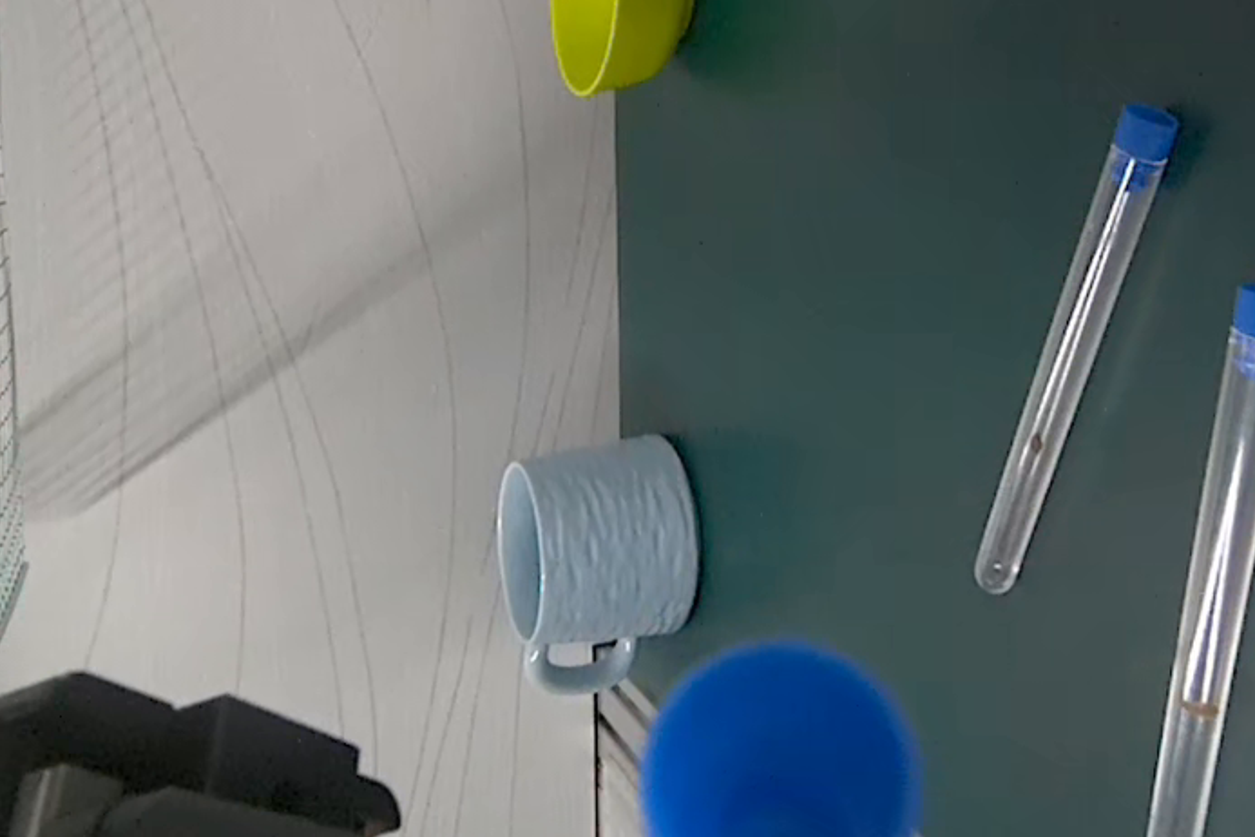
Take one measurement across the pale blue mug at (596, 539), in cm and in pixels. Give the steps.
Real size ~ 12.7 cm
Edge pixels: (579, 448), (624, 679)
Apparent size = sqrt((624 - 579)**2 + (679 - 448)**2) = 235 px
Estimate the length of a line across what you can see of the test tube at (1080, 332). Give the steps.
Real size ~ 16.1 cm
Edge pixels: (991, 593), (1157, 108)
Apparent size = sqrt((1157 - 991)**2 + (593 - 108)**2) = 513 px
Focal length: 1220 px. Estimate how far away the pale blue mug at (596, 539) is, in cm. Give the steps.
Depth = focal length * real size / apparent size = 1220 * 12.7 / 235 = 65.9 cm
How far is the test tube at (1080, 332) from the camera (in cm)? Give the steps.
Depth = focal length * real size / apparent size = 1220 * 16.1 / 513 = 38.3 cm
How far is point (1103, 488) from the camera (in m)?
0.361
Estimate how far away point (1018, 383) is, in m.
0.395
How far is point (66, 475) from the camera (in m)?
0.657
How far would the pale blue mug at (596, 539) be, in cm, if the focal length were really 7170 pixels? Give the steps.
Depth = focal length * real size / apparent size = 7170 * 12.7 / 235 = 387.5 cm
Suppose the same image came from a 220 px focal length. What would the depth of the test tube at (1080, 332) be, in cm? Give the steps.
Depth = focal length * real size / apparent size = 220 * 16.1 / 513 = 6.9 cm
